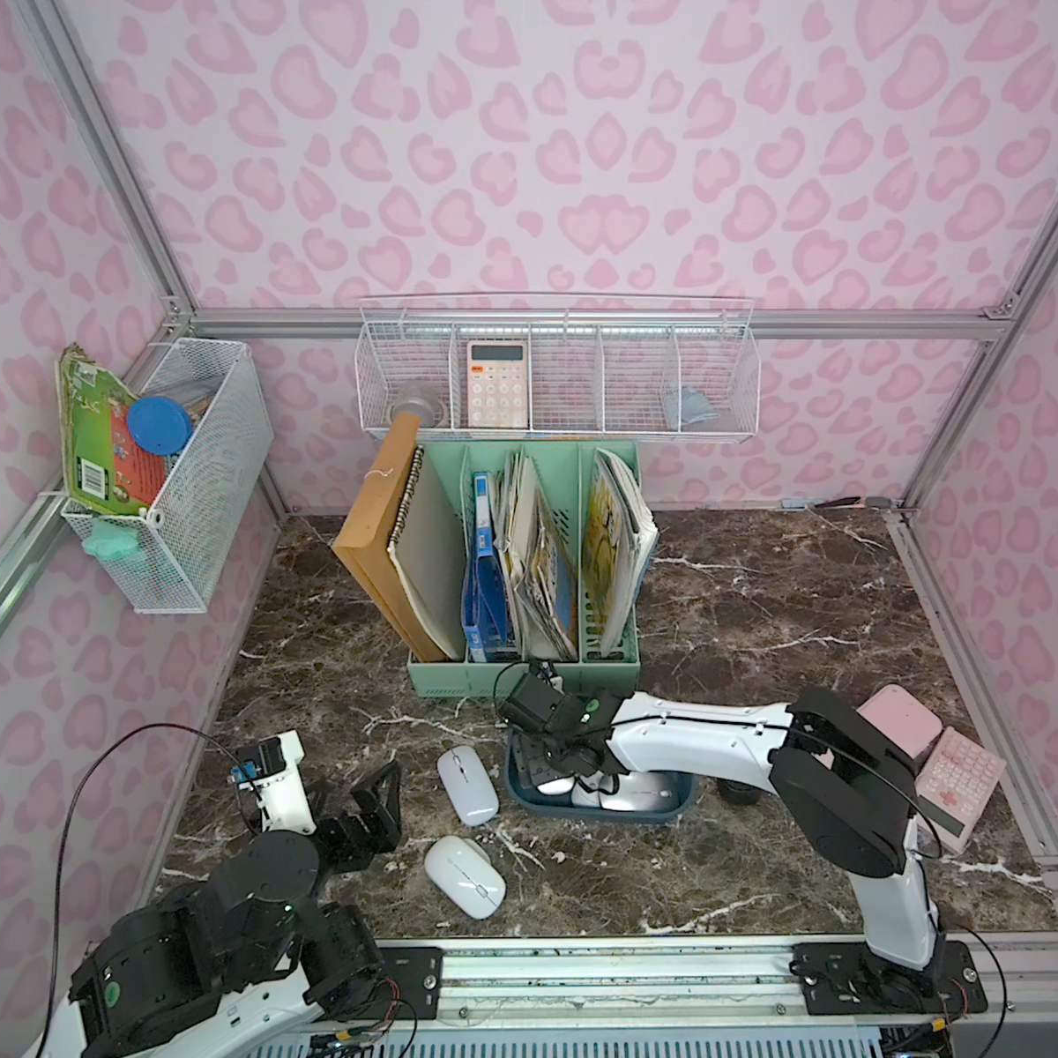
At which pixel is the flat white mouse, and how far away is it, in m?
(461, 871), 0.797 m
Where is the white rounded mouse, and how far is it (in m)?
(473, 796), 0.877 m
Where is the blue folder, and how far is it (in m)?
(486, 607), 0.952 m
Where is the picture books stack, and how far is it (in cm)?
(528, 524), 89.6 cm
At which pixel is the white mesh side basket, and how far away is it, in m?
(176, 567), 0.757 m
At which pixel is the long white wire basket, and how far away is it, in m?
(534, 365), 1.005 m
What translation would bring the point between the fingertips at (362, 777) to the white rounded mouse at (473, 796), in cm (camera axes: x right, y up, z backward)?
9.1, -8.7, -18.8
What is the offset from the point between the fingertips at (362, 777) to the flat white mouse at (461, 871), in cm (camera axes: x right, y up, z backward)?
8.7, -14.9, -10.8
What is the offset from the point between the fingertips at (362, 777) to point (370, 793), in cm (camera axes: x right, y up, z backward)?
3.6, 1.6, 9.6
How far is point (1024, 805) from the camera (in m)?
0.898
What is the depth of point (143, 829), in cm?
88.4
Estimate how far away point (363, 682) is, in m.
1.006
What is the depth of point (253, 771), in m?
0.567
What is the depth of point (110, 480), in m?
0.710
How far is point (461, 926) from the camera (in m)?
0.791
